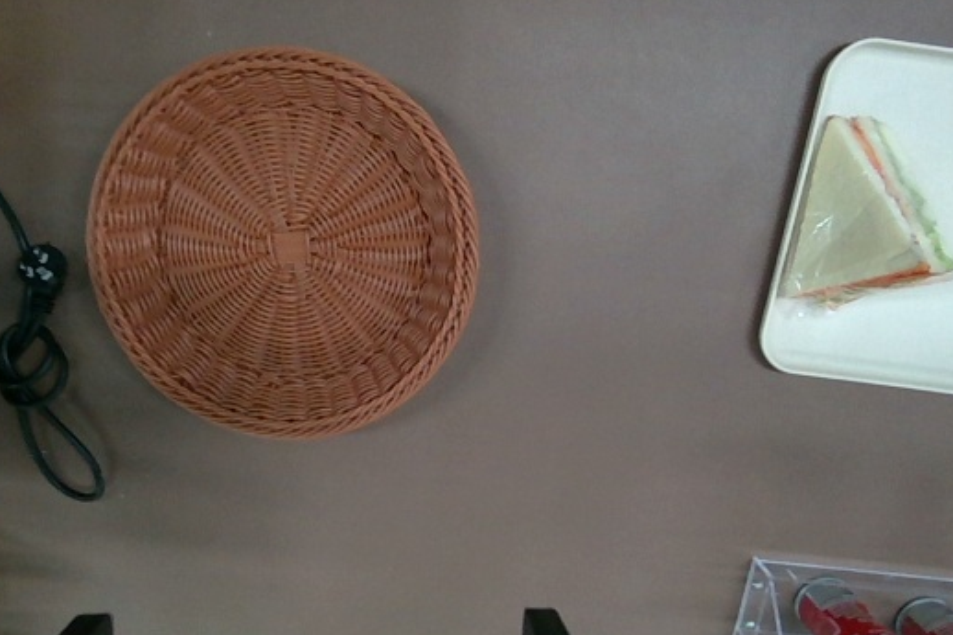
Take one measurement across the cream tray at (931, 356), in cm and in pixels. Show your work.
Actual span ≈ 26.8 cm
Opposite edges: (878, 383), (922, 45)
Span in pixels = √((922 − 878)² + (383 − 45)²) = 341 px
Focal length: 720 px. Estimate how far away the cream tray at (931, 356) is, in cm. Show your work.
Distance from the camera = focal length × actual span / span in pixels = 720 × 26.8 / 341 = 56.6 cm
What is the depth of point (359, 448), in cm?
62.2
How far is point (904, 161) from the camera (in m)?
0.560
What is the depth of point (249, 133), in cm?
55.2
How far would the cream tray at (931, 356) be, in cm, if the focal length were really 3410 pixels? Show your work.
Distance from the camera = focal length × actual span / span in pixels = 3410 × 26.8 / 341 = 268.0 cm
